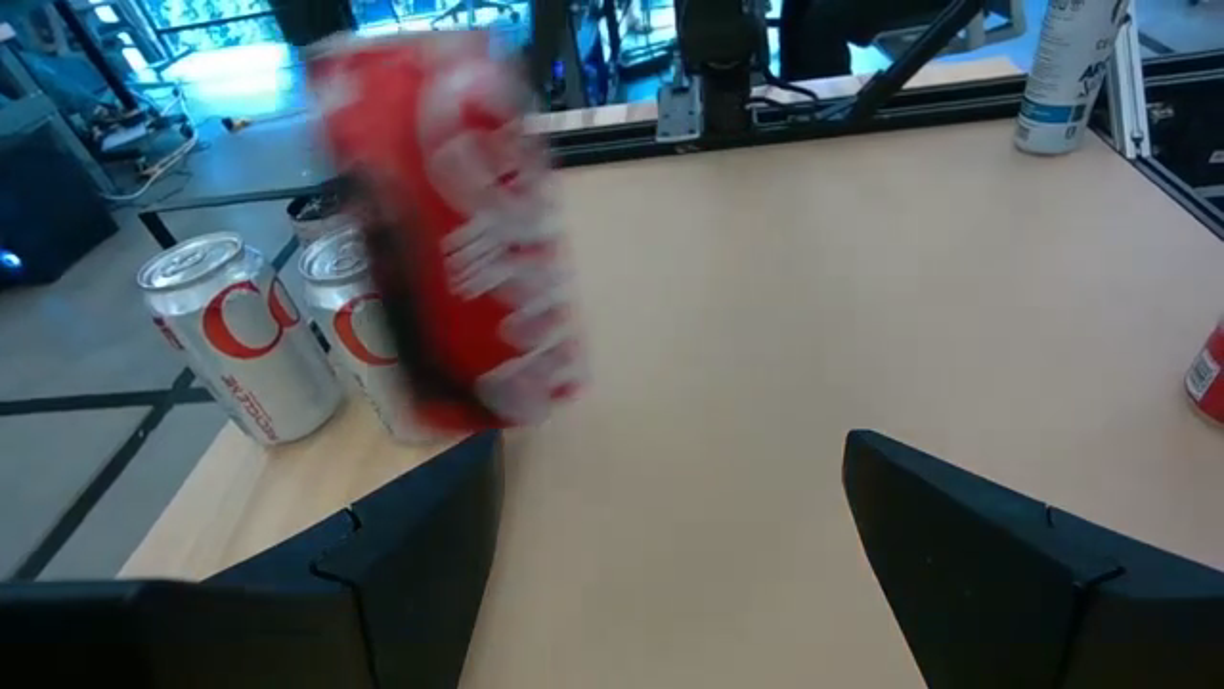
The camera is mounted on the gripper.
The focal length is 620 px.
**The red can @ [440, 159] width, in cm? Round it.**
About 6 centimeters

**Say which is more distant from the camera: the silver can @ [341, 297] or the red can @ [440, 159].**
The silver can

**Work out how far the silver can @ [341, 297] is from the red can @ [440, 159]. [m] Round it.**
About 0.15 meters

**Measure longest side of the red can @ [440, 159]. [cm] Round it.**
About 13 centimeters

